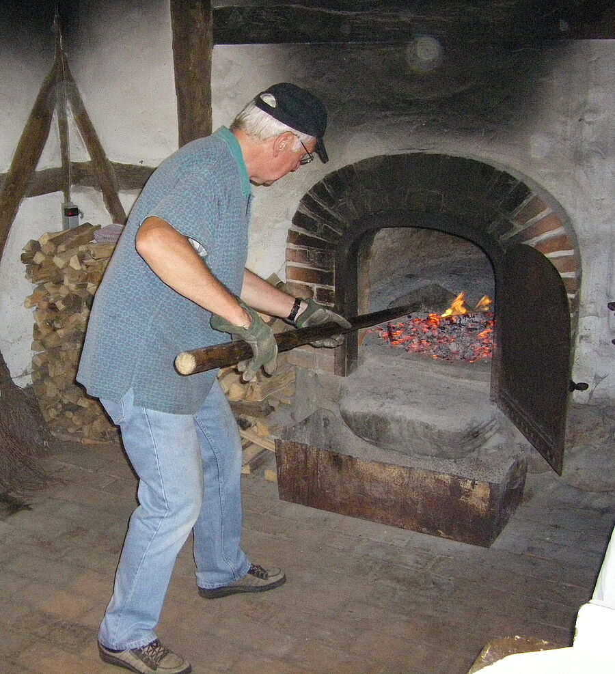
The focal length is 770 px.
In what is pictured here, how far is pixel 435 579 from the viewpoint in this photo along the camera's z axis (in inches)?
127

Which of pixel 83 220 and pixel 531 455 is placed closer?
pixel 531 455

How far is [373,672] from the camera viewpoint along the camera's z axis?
106 inches

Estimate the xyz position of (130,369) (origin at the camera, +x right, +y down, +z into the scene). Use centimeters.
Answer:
(-58, 11, 251)

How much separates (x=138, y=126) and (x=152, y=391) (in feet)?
8.01

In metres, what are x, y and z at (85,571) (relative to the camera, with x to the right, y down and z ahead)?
(-0.96, 1.02, 3.33)

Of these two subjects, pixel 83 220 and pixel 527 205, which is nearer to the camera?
pixel 527 205

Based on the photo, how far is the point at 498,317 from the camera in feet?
12.9

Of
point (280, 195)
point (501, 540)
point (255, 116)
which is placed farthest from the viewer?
point (280, 195)

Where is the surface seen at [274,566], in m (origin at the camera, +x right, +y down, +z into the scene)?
(-0.14, 0.99, 3.34)

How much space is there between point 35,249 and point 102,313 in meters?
2.35

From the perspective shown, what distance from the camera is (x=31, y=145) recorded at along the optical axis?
14.6 ft

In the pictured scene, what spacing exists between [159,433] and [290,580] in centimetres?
106

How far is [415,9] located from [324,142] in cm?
79

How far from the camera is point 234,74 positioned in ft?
13.4

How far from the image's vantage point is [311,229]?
4199mm

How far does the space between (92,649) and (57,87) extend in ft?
10.6

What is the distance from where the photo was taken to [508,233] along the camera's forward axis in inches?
147

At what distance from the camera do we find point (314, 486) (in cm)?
375

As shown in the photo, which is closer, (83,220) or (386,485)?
(386,485)

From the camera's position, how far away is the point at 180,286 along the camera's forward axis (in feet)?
7.65

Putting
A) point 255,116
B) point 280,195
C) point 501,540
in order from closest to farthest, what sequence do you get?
1. point 255,116
2. point 501,540
3. point 280,195

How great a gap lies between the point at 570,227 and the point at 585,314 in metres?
0.43
